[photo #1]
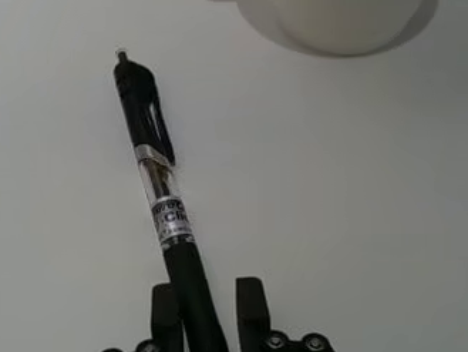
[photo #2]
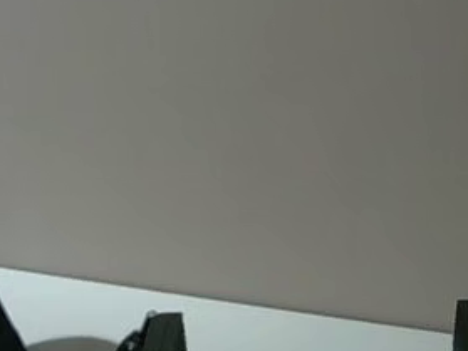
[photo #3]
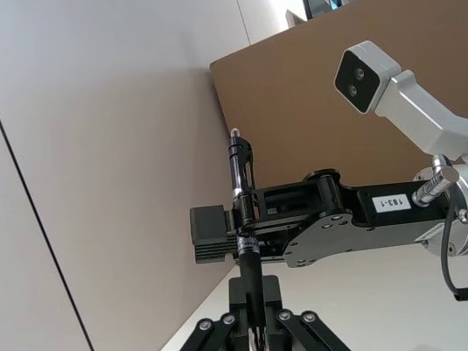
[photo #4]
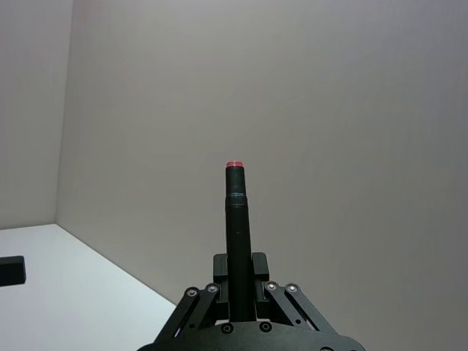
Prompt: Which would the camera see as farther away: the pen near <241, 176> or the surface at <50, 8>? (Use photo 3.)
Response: The surface at <50, 8>

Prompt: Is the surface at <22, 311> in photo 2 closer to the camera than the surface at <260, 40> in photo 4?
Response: No

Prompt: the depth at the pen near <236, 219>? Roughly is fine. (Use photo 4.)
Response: 163 mm

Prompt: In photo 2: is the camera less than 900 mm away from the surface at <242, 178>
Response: Yes

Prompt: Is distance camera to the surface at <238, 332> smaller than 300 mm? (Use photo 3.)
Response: Yes

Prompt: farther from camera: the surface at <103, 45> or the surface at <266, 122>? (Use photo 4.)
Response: The surface at <103, 45>

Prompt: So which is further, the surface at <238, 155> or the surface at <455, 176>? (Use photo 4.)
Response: The surface at <238, 155>

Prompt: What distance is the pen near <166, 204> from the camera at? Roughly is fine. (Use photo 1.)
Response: 200 mm

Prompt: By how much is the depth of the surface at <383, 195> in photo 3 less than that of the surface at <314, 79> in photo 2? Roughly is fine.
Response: 260 mm

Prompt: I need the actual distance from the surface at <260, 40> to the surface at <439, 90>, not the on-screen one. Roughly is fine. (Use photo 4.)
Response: 233 mm

